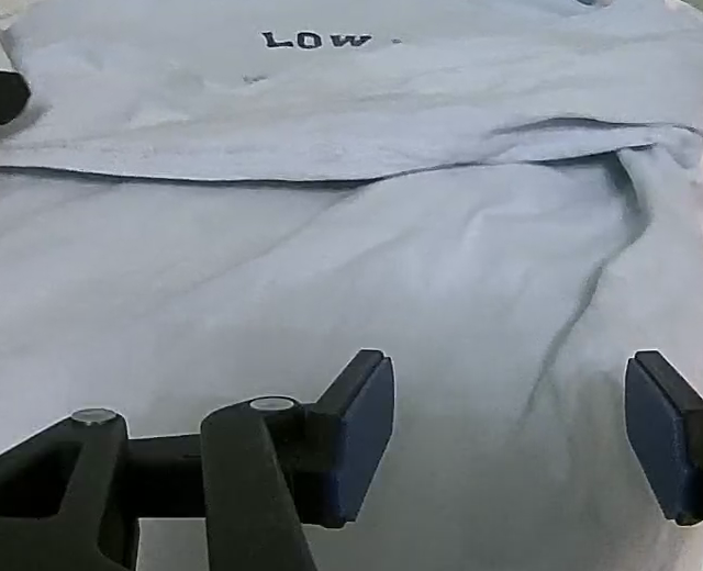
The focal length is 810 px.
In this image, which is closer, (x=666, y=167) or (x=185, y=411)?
(x=185, y=411)

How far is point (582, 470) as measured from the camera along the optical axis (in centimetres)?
19.4

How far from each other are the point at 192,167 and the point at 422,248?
7.8 cm

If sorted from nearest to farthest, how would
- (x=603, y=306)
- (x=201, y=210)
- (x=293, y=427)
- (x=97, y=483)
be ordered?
(x=97, y=483) < (x=293, y=427) < (x=603, y=306) < (x=201, y=210)

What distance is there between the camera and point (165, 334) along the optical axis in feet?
0.72

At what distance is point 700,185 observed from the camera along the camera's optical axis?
310 mm

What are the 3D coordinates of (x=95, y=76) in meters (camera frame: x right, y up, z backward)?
(-0.101, 0.076, -0.299)

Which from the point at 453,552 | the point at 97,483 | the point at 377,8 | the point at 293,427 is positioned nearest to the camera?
the point at 97,483

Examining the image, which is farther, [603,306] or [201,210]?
[201,210]

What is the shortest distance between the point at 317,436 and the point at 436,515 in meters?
0.09

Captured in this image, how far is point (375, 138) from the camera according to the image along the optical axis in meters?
0.26

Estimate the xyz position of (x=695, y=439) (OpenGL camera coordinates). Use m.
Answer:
(0.043, -0.021, -0.098)

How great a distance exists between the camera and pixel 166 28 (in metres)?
0.37

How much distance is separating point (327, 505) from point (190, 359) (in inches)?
4.57

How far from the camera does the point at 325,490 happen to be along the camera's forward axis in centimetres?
10.1

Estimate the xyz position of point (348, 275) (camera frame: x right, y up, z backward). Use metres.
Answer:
(-0.001, 0.003, -0.233)

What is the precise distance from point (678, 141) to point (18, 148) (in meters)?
0.24

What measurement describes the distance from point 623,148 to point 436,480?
0.15 m

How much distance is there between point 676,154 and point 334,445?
0.23 metres

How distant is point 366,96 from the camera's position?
288 millimetres

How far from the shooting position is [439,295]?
23.2 cm

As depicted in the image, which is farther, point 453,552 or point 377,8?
point 377,8

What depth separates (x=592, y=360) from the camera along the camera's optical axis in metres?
0.22
